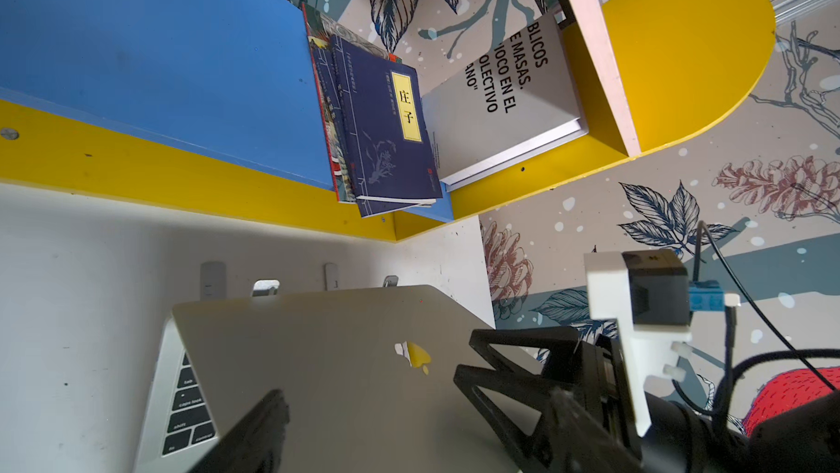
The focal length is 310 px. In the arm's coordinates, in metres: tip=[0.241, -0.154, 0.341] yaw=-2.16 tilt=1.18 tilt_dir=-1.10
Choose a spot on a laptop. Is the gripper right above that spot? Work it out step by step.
Laptop: at (390, 444)
Spot straight below the gripper: (172, 401)
Offset right in the picture: about 0.073 m
Offset up in the picture: about -0.021 m
Picture right, in the arm's axes = (cos(yaw), sin(yaw)) = (cos(-2.16), sin(-2.16)) = (-0.556, -0.831)
Picture up, in the arm's axes = (-sin(yaw), cos(yaw)) = (0.831, -0.556)
Move = offset right * picture right + offset up * picture up = 0.073 * (-0.556, -0.831) + (-0.021) * (0.831, -0.556) = (-0.058, -0.049) m
Goal = tip + move = (0.241, -0.154) + (-0.058, -0.049) = (0.183, -0.203) m
Distance to move = sqrt((-0.058)^2 + (-0.049)^2) = 0.076 m
Lined up (within 0.02 m)? 0.076 >= 0.02, so no
